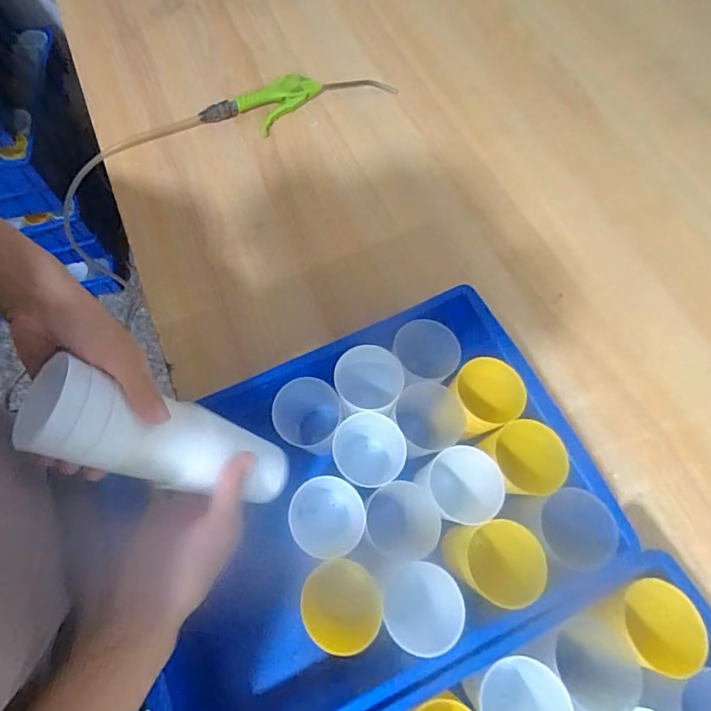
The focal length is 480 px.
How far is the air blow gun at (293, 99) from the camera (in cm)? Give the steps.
Opposite edges: (197, 116), (395, 92)
True size: about 30.2 cm
Apparent size = sqrt((395 - 197)^2 + (116 - 92)^2) = 199 px
Distance = focal length * true size / apparent size = 480 * 30.2 / 199 = 72.8 cm
